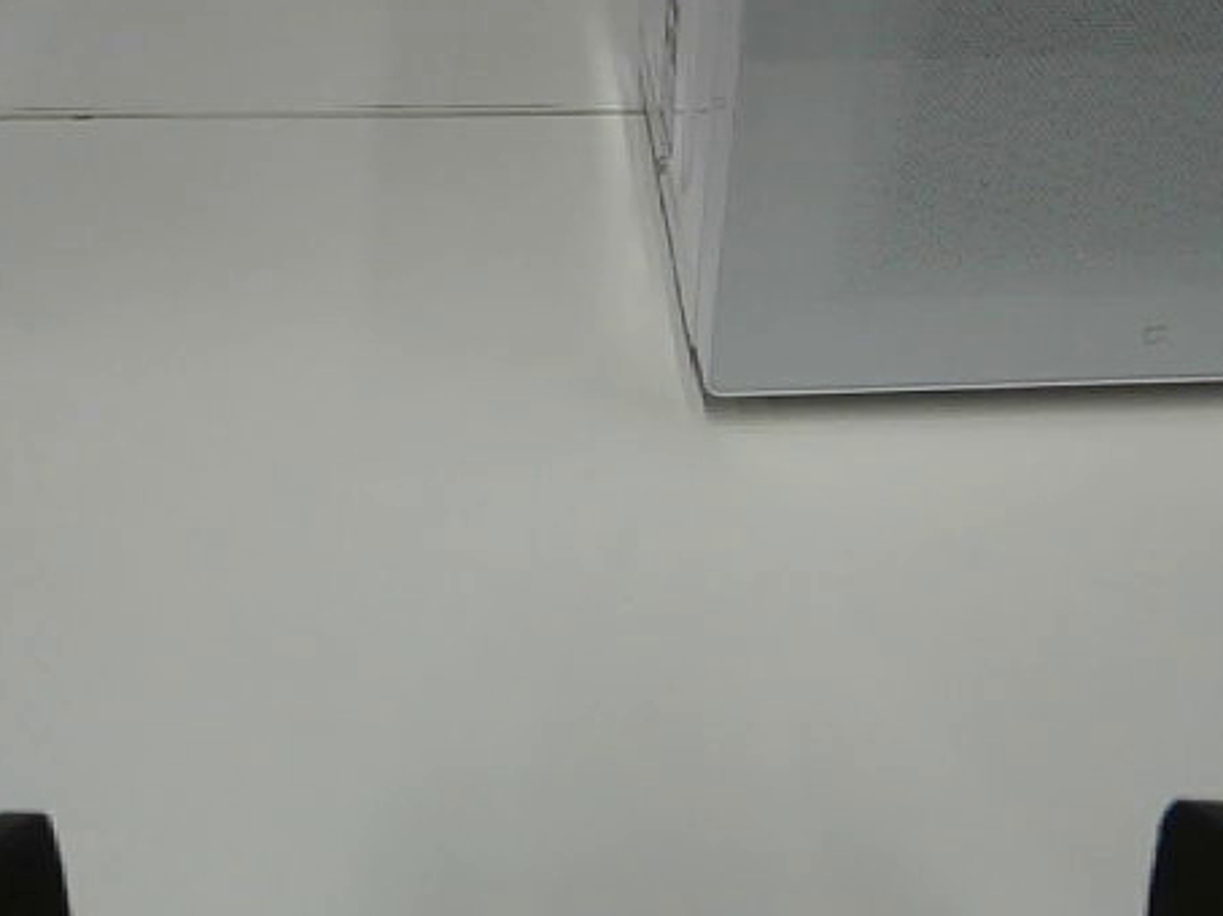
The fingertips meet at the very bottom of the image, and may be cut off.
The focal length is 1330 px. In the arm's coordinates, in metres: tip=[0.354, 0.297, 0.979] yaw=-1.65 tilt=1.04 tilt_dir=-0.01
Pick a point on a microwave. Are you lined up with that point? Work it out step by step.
Microwave: at (1049, 211)
Where the gripper would land if it went straight down: below the image
Offset right in the image ≈ 0.113 m
Offset up in the image ≈ 0.263 m
Image right, in the arm's axes = (cos(yaw), sin(yaw)) = (cos(-1.65), sin(-1.65)) = (-0.079, -0.997)
Image up, in the arm's axes = (-sin(yaw), cos(yaw)) = (0.997, -0.079)
Move = offset right × image right + offset up × image up = 0.113 × (-0.079, -0.997) + 0.263 × (0.997, -0.079) = (0.253, -0.133) m
Target = tip + move = (0.354, 0.297) + (0.253, -0.133) = (0.607, 0.164) m
Distance to move = √(0.253² + (-0.133)²) = 0.286 m
Lined up (within 0.02 m)? 0.286 ≥ 0.02, so no
